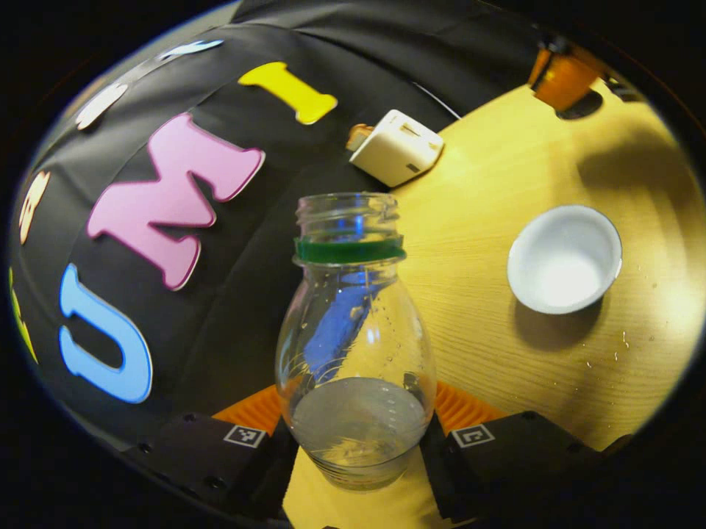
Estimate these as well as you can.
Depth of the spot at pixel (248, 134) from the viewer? approx. 17.0 in
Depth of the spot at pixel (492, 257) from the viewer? approx. 8.6 in
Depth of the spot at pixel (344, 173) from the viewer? approx. 22.2 in
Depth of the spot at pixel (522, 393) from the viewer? approx. 4.4 in
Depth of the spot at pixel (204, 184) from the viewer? approx. 15.5 in
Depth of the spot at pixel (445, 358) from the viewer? approx. 7.9 in
